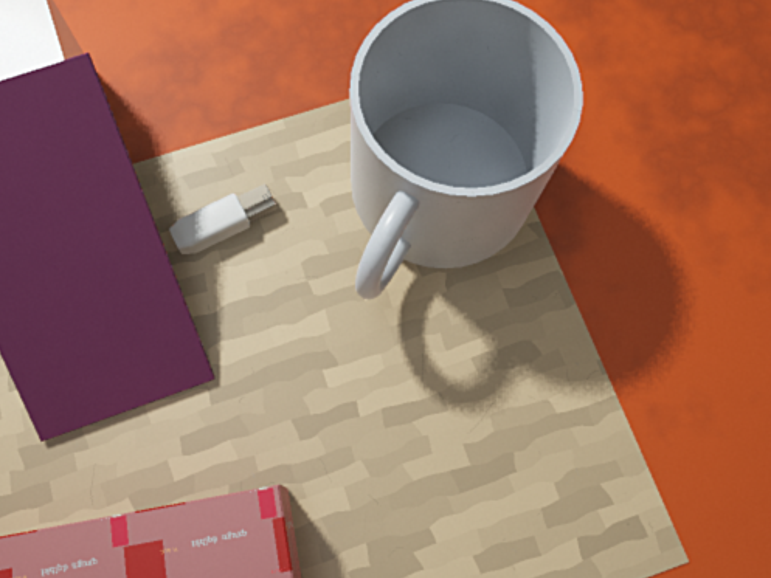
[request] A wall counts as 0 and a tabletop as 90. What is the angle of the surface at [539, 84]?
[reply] 0 degrees
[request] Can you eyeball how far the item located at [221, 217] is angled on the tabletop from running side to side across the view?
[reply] 28 degrees
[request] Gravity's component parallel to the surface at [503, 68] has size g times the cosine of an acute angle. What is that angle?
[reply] 0 degrees
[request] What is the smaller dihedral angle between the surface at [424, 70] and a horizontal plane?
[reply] 90 degrees
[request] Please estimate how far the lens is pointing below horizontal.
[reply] 74 degrees
